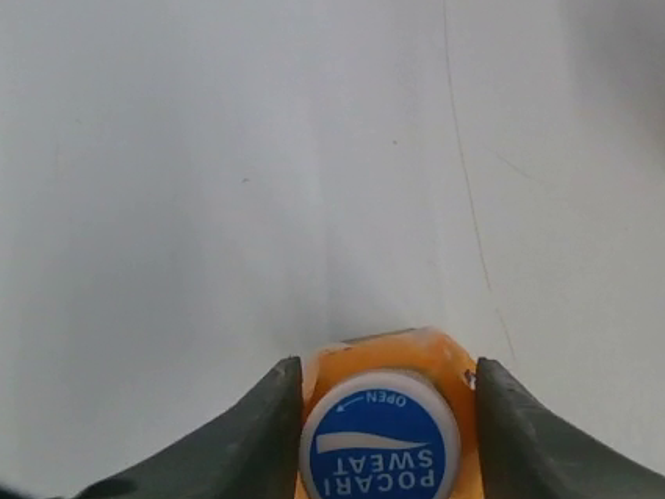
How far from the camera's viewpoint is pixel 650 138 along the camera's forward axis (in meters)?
0.329

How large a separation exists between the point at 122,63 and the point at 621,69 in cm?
29.4

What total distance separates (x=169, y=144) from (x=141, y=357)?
4.90 inches

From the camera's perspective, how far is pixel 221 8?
38.9 cm

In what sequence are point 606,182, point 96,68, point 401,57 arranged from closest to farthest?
point 606,182 < point 401,57 < point 96,68

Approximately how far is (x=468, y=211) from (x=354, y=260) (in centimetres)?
6.9

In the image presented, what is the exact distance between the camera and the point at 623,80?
33.9 centimetres

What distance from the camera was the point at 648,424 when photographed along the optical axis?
298 mm

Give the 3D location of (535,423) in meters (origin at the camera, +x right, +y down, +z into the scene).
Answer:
(0.034, 0.029, 0.098)

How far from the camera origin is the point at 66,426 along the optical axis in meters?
0.349

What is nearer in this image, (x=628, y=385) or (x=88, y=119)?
(x=628, y=385)

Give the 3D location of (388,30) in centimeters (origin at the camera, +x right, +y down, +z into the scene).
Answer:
(3.4, -12.8, 36.9)

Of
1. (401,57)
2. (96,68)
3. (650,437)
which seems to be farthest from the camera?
(96,68)

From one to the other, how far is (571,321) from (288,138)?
190 mm

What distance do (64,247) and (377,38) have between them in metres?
0.219

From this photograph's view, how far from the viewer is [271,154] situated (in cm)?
36.4

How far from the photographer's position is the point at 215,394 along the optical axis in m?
0.339

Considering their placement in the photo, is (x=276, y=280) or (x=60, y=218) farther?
(x=60, y=218)

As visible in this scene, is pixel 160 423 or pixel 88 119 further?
pixel 88 119

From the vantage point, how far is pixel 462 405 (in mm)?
148

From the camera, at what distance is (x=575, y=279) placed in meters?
0.320

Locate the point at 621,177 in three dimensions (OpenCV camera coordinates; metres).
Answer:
(0.160, -0.040, 0.327)

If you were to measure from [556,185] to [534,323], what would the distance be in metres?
0.078
